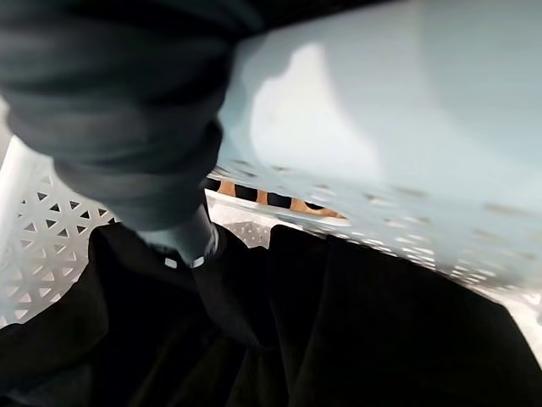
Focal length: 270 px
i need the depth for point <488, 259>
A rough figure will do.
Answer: 8 centimeters.
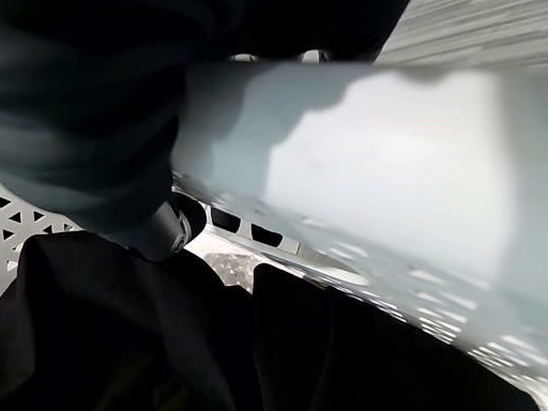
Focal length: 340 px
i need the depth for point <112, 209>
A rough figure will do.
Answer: 8 centimeters.
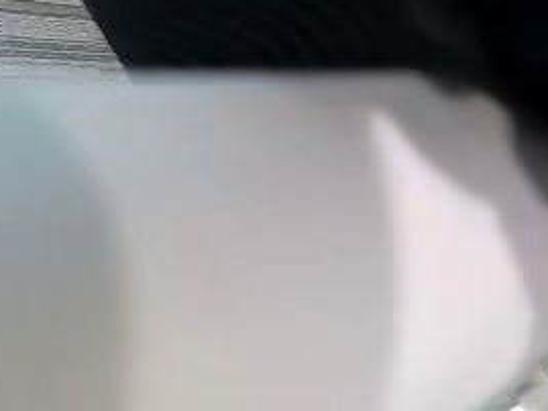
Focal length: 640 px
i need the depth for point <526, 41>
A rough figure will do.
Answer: 5 centimeters.
